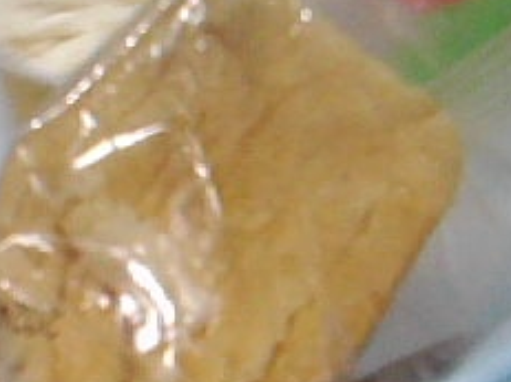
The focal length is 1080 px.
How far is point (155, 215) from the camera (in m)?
0.121
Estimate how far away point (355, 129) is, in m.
0.135
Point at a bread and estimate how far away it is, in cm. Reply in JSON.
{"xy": [173, 281], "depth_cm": 11.4}
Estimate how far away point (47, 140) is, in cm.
13.0
